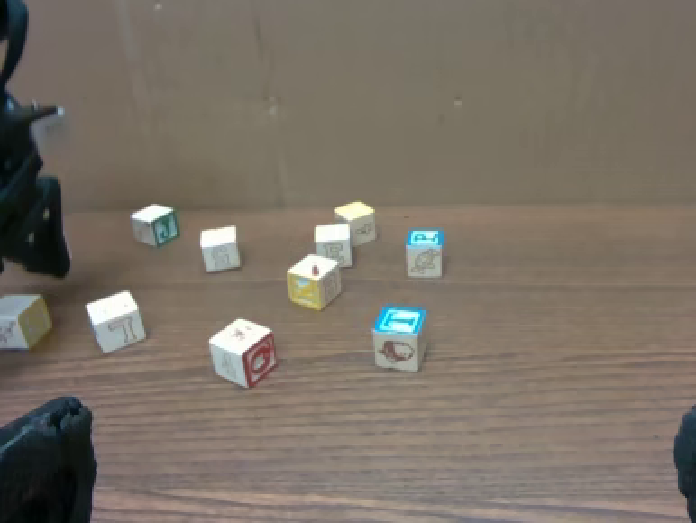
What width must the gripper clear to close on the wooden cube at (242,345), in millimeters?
The wooden cube at (242,345): about 44 millimeters.
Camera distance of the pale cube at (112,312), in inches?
Roughly 16.7 inches.
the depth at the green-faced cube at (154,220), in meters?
I'd estimate 0.567 meters.
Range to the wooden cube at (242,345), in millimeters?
Approximately 379 millimeters.
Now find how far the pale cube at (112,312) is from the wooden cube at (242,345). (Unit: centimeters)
I get 11.7 centimeters.
